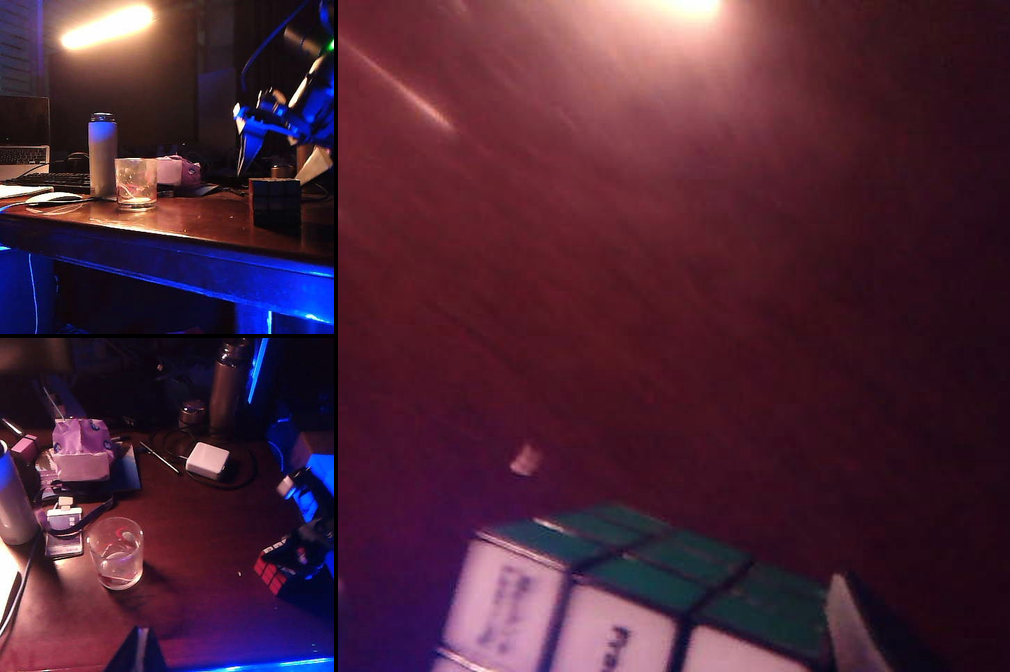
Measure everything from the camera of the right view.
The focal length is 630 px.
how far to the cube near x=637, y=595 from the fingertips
0.9 cm

